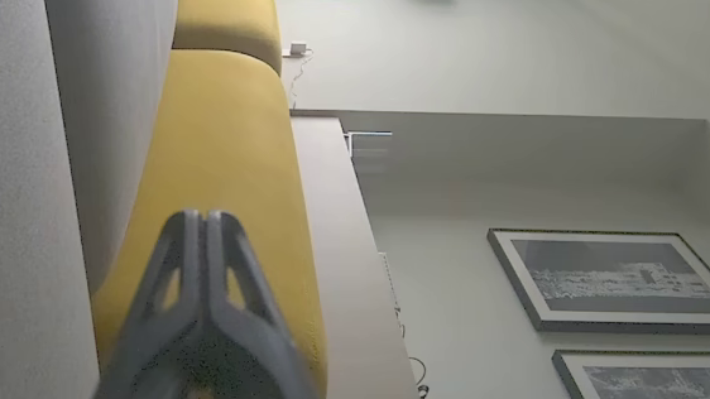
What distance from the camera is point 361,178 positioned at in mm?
2238

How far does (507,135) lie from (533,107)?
0.15 m

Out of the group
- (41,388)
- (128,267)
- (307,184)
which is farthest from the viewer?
(307,184)

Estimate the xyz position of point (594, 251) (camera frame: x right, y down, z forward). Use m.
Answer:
(0.696, 0.148, 2.099)

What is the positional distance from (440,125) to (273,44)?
70.1 cm

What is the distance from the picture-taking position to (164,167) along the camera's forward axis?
1122 mm

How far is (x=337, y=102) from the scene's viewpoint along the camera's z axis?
213.6cm

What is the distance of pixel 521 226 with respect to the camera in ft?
7.09

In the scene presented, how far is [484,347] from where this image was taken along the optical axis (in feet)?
5.67

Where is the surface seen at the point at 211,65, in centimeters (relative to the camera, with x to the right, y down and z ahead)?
(-35.8, -34.3, 152.2)

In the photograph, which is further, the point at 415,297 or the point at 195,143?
the point at 415,297

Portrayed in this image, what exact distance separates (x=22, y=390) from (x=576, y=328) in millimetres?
1713

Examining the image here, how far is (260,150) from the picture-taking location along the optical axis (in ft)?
4.10

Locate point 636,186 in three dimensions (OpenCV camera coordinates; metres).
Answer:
(0.966, -0.059, 2.472)

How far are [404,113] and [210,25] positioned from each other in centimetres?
76.2

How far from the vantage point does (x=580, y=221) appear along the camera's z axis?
223.1cm

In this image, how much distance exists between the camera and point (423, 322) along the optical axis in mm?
1752

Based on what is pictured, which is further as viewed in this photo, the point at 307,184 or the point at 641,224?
the point at 641,224

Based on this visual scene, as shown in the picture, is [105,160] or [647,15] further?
[647,15]

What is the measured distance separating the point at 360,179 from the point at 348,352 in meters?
1.01

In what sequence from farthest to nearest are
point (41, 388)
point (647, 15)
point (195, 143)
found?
1. point (647, 15)
2. point (195, 143)
3. point (41, 388)

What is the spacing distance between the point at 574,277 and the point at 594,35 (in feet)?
4.66

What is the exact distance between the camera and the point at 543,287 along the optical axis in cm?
191.5
